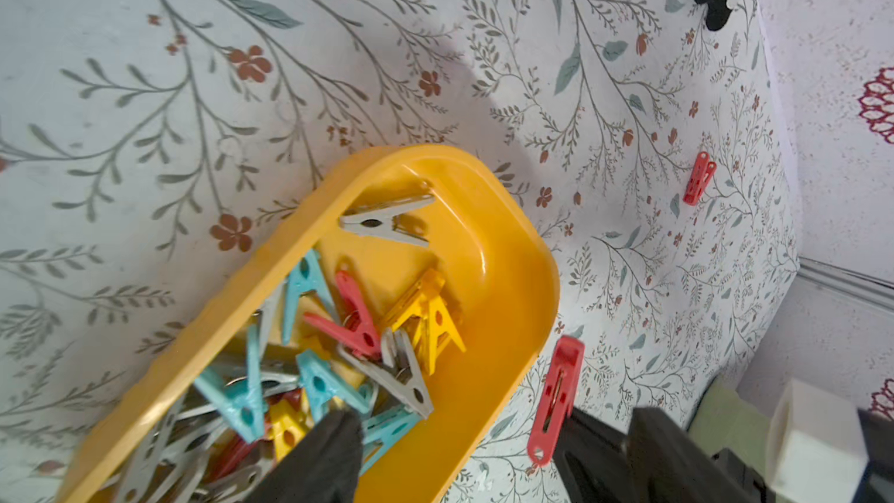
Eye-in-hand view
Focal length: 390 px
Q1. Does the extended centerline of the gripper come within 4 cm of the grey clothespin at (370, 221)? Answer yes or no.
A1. no

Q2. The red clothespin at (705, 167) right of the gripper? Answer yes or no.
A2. yes

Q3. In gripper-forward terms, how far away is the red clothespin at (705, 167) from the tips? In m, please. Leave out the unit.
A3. 0.348

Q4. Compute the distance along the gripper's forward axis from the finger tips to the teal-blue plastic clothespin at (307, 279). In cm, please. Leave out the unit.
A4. 10.5

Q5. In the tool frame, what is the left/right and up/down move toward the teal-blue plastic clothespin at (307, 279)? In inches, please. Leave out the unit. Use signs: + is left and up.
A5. [+4.0, -1.4]

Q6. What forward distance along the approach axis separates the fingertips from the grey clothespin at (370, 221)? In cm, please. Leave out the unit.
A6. 13.3

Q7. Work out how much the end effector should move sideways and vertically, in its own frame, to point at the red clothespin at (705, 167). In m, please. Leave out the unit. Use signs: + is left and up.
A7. [-0.226, -0.073]

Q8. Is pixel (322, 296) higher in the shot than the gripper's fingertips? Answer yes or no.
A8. yes

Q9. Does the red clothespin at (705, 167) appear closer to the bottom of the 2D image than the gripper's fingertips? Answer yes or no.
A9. no

